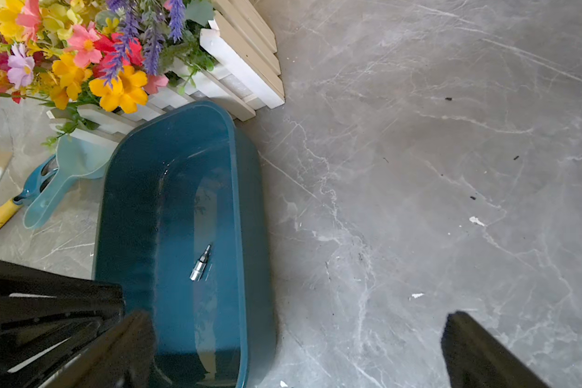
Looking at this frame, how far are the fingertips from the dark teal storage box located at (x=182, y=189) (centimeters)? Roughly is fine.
29 cm
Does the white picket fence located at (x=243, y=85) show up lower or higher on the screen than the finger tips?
higher
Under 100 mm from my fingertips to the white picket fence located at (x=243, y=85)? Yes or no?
no
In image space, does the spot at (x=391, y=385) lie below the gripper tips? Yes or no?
yes
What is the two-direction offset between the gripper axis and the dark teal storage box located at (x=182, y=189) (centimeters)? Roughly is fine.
left: 13 cm, then down: 11 cm
